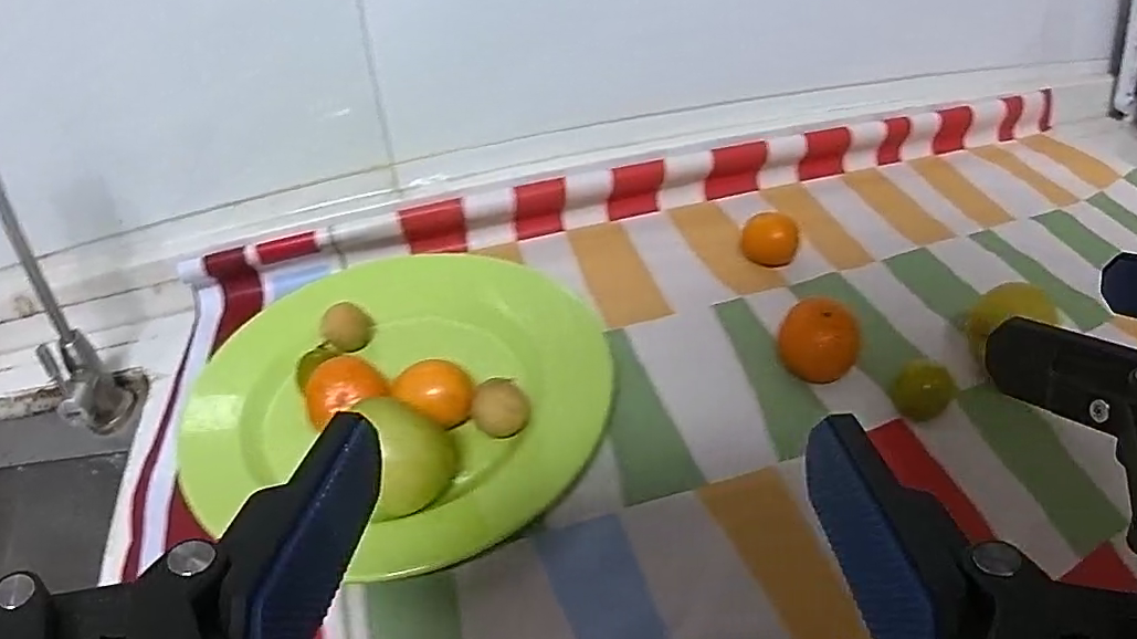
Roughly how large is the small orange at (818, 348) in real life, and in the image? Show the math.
Real size ≈ 4.1 cm
Edge pixels: (818, 297), (818, 383)
Apparent size = 383 − 297 = 86 px
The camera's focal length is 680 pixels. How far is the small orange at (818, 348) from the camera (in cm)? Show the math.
Distance = focal length × real size / apparent size = 680 × 4.1 / 86 = 32.4 cm
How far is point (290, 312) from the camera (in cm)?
36.7
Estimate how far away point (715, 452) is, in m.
0.285
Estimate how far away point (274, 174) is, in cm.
40.2
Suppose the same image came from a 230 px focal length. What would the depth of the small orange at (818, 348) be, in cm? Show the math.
Distance = focal length × real size / apparent size = 230 × 4.1 / 86 = 11.0 cm
